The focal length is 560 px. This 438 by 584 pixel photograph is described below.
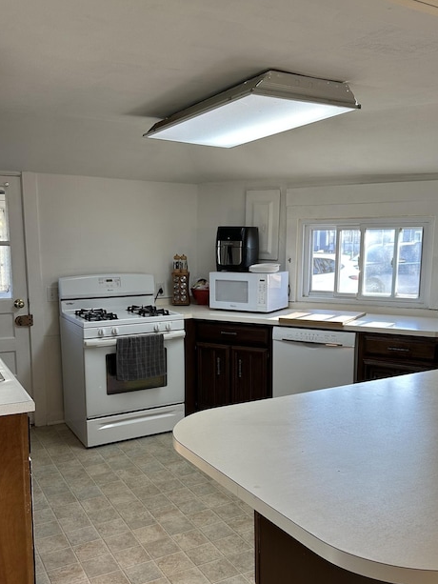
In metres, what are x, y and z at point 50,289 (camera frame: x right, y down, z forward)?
(-1.27, -0.02, 4.22)

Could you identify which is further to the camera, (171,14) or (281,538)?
(171,14)

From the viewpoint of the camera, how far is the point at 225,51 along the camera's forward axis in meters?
2.05

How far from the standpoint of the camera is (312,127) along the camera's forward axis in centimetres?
344

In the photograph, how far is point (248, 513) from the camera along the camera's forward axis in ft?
9.58

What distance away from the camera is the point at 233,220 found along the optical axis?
187 inches

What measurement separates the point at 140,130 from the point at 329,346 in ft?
6.13

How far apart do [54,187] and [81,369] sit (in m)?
1.40

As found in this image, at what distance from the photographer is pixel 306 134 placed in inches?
141

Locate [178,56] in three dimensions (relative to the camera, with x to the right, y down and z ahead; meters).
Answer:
(-0.15, -0.87, 2.13)

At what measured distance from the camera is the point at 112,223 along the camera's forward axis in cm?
447

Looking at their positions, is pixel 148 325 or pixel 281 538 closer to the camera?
pixel 281 538

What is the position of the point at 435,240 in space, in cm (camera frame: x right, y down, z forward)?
(153, -36, 392)

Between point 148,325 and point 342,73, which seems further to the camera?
point 148,325

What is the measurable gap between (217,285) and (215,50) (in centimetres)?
248

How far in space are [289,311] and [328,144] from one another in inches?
52.2

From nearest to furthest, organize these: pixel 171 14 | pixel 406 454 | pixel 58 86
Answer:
pixel 406 454, pixel 171 14, pixel 58 86

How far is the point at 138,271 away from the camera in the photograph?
463 centimetres

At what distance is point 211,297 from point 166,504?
183 cm

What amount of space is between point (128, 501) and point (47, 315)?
173cm

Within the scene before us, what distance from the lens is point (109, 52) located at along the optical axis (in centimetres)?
209

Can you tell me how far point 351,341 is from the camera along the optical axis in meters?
3.66

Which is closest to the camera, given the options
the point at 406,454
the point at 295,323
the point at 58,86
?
the point at 406,454
